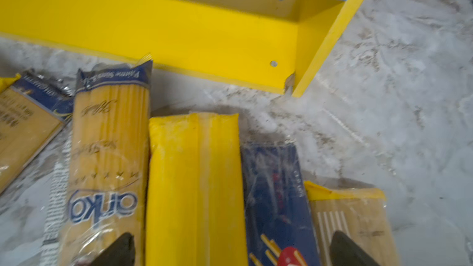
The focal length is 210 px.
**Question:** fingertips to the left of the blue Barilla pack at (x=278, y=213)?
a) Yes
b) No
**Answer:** a)

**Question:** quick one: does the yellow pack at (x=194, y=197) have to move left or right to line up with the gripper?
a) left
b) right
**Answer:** b)

